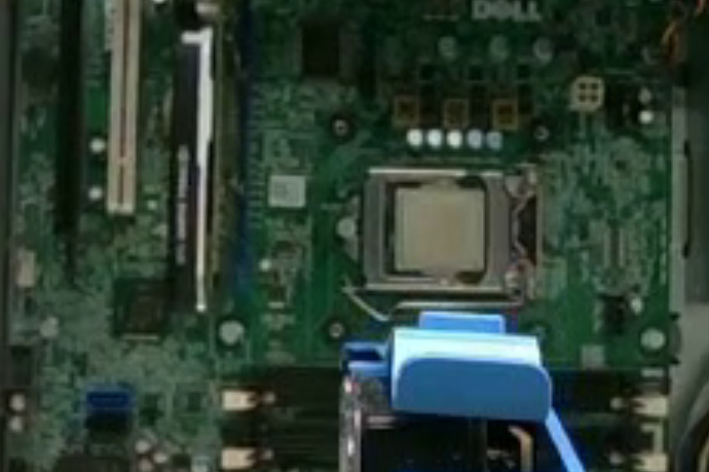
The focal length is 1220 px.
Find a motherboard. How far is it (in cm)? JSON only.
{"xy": [297, 137], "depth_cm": 45.2}
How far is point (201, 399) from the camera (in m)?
0.45
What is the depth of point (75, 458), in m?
0.44
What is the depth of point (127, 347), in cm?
44.6
